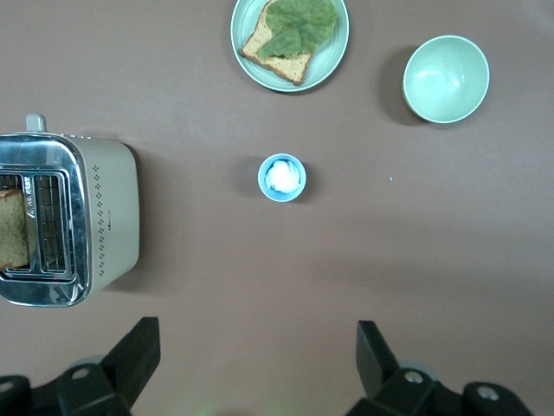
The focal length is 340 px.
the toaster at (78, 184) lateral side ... Left.
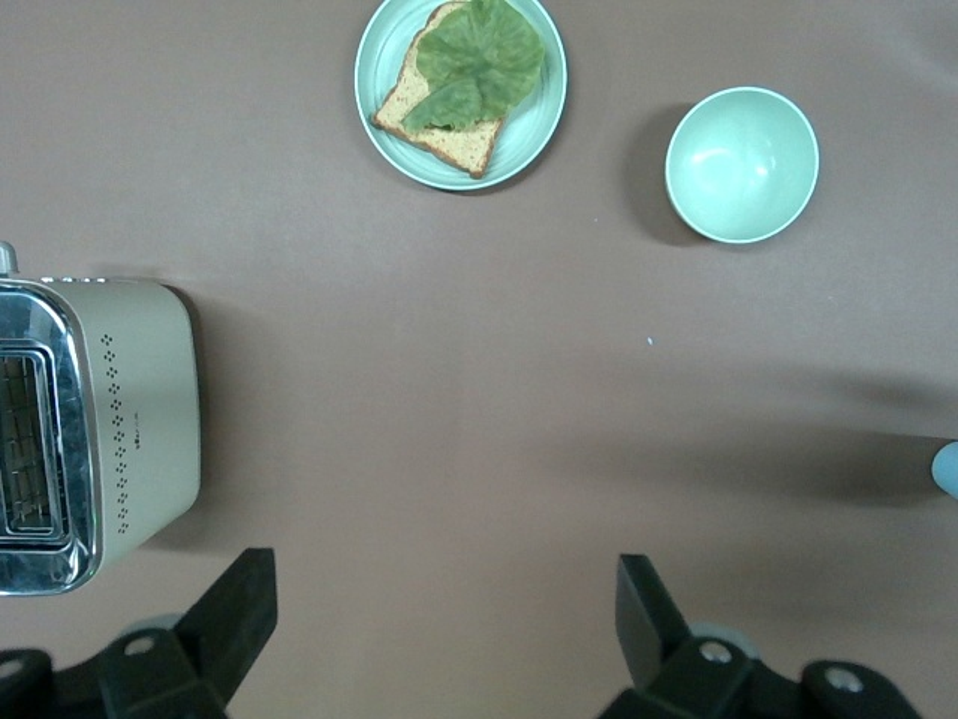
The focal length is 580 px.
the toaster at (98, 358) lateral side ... Left.
